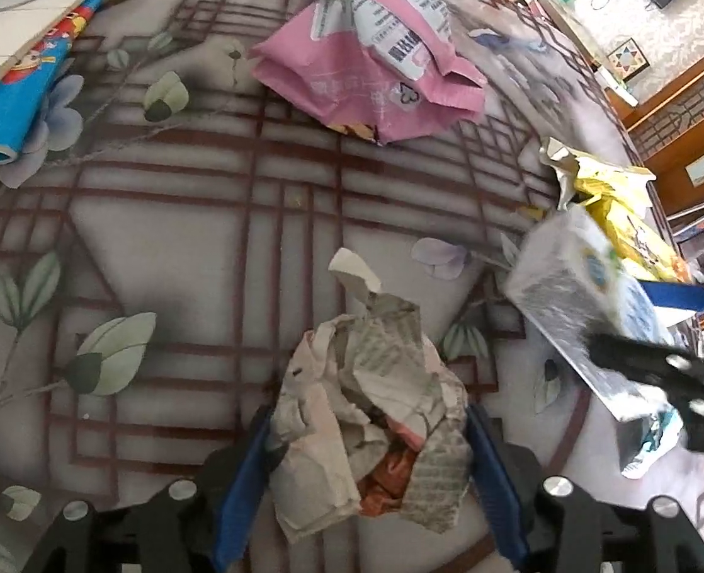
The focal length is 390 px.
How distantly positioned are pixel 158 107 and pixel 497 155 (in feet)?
0.716

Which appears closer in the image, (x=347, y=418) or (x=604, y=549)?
(x=604, y=549)

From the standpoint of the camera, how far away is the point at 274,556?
4.54 inches

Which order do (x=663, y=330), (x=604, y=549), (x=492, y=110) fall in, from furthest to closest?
(x=492, y=110) > (x=663, y=330) > (x=604, y=549)

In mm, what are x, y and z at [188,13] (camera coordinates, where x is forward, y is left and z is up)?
(205, 117, 194)

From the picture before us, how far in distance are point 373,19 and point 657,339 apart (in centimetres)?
22.0

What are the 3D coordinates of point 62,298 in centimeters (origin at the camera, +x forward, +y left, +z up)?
(12.2, 11.5, -0.2)

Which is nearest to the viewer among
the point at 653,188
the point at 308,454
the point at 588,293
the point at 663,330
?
the point at 308,454

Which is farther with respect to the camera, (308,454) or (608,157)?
(608,157)

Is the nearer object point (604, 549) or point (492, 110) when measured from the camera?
point (604, 549)

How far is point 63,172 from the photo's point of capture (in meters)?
0.139

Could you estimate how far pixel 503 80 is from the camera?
12.13 inches

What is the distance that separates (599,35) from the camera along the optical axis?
2.142 meters

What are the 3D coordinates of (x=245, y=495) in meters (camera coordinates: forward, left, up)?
(0.080, 0.026, -0.049)

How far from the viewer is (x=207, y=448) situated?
12.4 centimetres

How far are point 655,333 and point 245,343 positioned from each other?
0.209 metres

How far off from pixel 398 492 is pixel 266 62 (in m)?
0.204

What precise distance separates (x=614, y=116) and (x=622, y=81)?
230.0 centimetres

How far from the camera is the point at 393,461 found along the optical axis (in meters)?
0.101

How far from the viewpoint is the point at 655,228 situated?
1.095 ft

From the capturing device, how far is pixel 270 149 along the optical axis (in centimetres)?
18.2

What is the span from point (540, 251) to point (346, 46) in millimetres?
133

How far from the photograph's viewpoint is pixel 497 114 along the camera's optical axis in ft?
0.900
